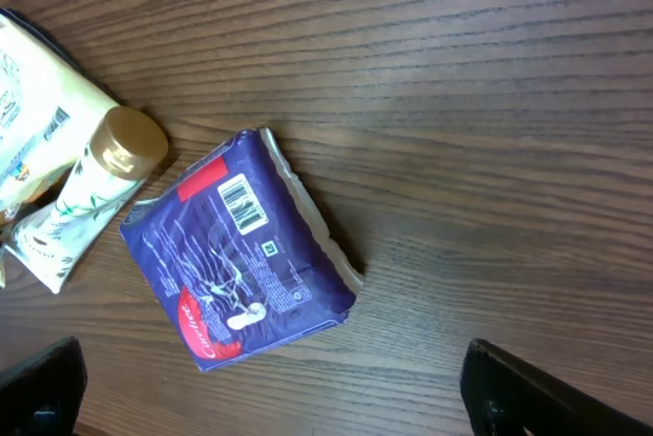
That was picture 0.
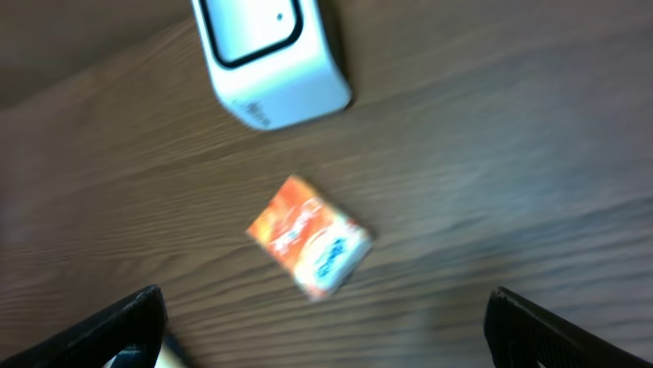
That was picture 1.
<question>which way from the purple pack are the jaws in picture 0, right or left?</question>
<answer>right</answer>
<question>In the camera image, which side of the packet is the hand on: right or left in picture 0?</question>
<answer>right</answer>
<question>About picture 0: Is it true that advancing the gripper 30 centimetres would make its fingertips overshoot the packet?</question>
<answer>yes</answer>
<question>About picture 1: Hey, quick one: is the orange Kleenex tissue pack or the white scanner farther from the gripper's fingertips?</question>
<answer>white scanner</answer>
